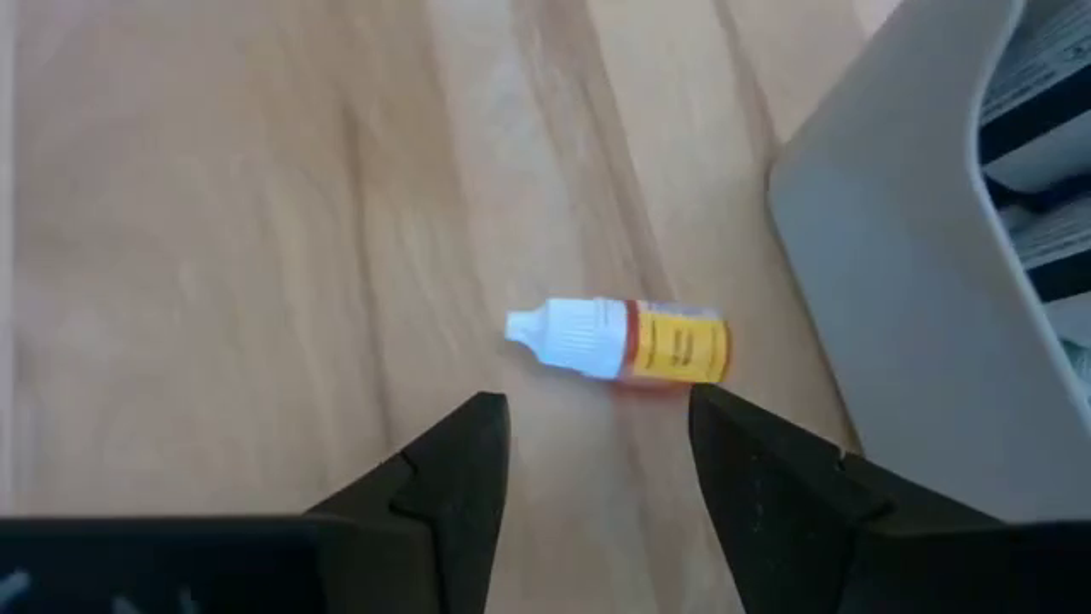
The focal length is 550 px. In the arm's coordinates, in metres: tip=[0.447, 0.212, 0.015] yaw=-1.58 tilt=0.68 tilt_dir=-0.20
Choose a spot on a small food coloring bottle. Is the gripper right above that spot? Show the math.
Small food coloring bottle: at (623, 343)
Spot straight below the gripper: (583, 414)
Gap right in the picture ≈ 0.007 m
Gap up in the picture ≈ 0.013 m
Picture right, in the arm's axes = (cos(yaw), sin(yaw)) = (cos(-1.58), sin(-1.58)) = (-0.009, -1.000)
Picture up, in the arm's axes = (-sin(yaw), cos(yaw)) = (1.000, -0.009)
Move = gap right × picture right + gap up × picture up = 0.007 × (-0.009, -1.000) + 0.013 × (1.000, -0.009) = (0.013, -0.007) m
New position = tip + move = (0.447, 0.212) + (0.013, -0.007) = (0.460, 0.205) m
Distance to move = √(0.013² + (-0.007)²) = 0.015 m
Lined up (within 0.02 m)? 0.015 < 0.02, so yes
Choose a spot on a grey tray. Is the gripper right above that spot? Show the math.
Grey tray: at (904, 224)
Spot straight below the gripper: (583, 414)
Gap right in the picture ≈ 0.055 m
Gap up in the picture ≈ 0.032 m
Picture right, in the arm's axes = (cos(yaw), sin(yaw)) = (cos(-1.58), sin(-1.58)) = (-0.009, -1.000)
Picture up, in the arm's axes = (-sin(yaw), cos(yaw)) = (1.000, -0.009)
Move = gap right × picture right + gap up × picture up = 0.055 × (-0.009, -1.000) + 0.032 × (1.000, -0.009) = (0.032, -0.055) m
New position = tip + move = (0.447, 0.212) + (0.032, -0.055) = (0.479, 0.157) m
Distance to move = √(0.032² + (-0.055)²) = 0.064 m
Lined up (within 0.02 m)? 0.064 ≥ 0.02, so no
